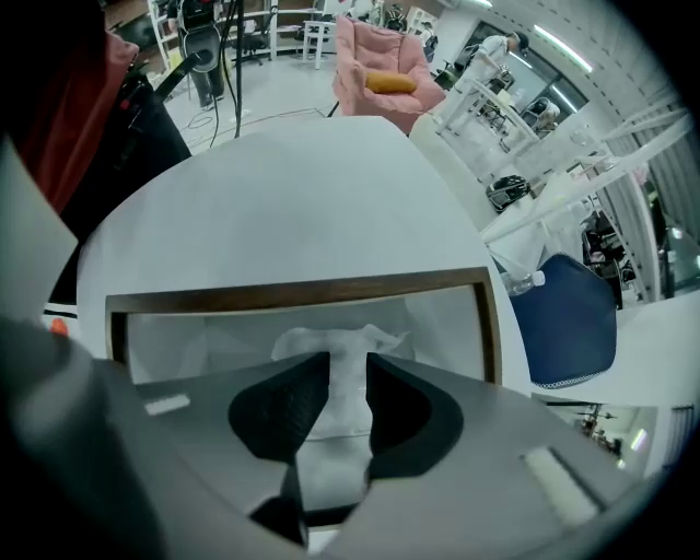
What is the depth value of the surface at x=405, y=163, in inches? 8.3 in
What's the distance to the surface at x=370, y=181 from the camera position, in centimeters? 18.9 cm
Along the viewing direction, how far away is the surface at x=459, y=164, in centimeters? 137.6 cm
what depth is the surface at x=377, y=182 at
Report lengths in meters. 0.191 m
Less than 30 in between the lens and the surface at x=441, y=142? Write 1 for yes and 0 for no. 0
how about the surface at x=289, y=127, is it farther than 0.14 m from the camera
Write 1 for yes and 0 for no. 1
